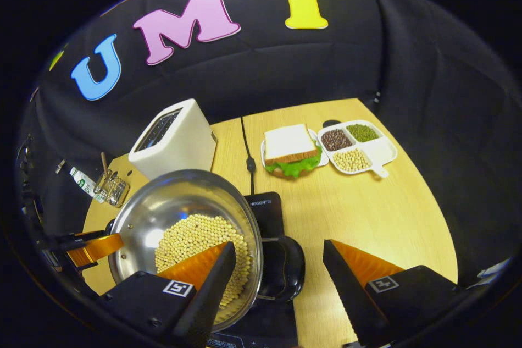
**Teleop here, how wide is the sandwich located at (291,150) so I can set the jaws, in cm?**
10.8

**How far from the white toaster located at (177,142) is the sandwich located at (291,150), in cm?**
21.6

